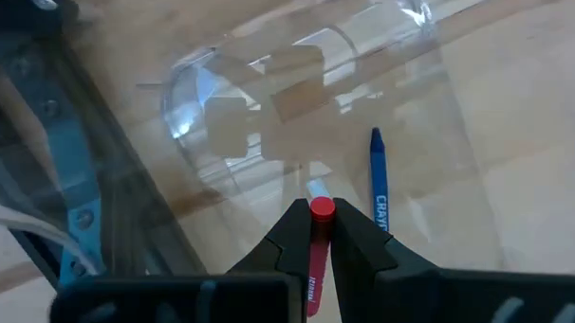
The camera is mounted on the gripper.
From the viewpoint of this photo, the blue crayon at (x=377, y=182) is 175mm away.
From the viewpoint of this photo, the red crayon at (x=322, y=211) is 94mm away.
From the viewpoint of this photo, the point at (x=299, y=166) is 179mm away.
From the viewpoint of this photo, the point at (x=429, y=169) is 177mm away.
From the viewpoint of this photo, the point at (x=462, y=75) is 162mm away.
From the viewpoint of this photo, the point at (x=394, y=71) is 162mm away.
